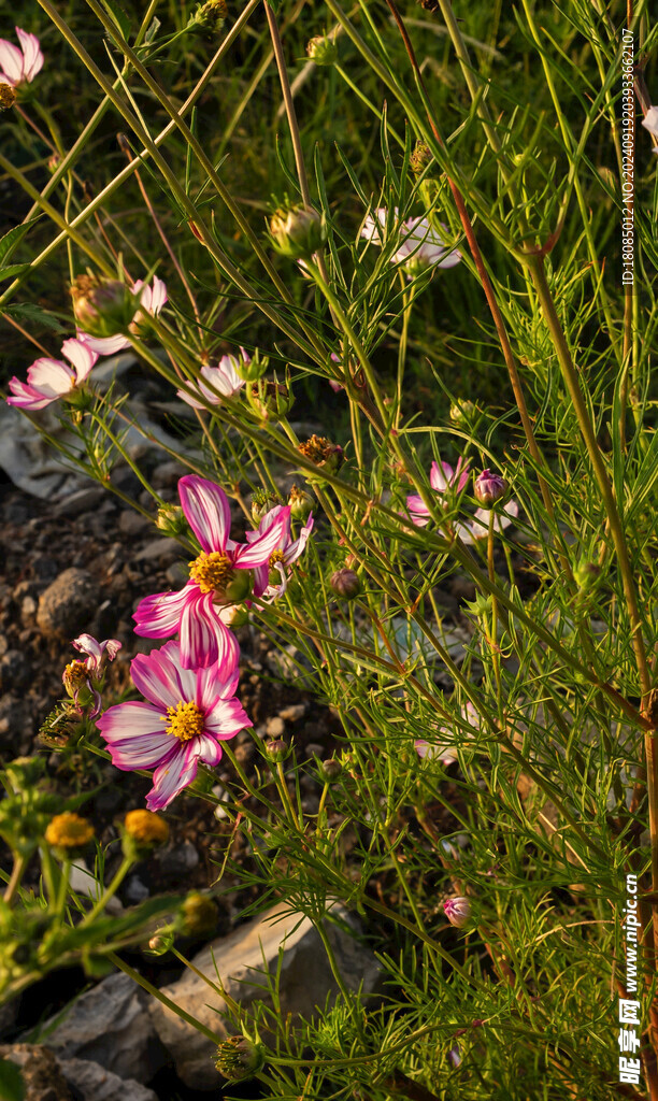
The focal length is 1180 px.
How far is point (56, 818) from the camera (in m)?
0.305
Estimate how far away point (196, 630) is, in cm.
41.0
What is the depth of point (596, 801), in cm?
50.7
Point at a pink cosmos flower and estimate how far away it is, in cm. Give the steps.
Location: (208, 578)
Endpoints: (184, 667), (224, 492)
Apparent span = sqrt((224 - 184)^2 + (667 - 492)^2) = 180 px
Actual span ≈ 6.2 cm
Distance = focal length * actual span / apparent span = 1180 * 6.2 / 180 = 40.6 cm
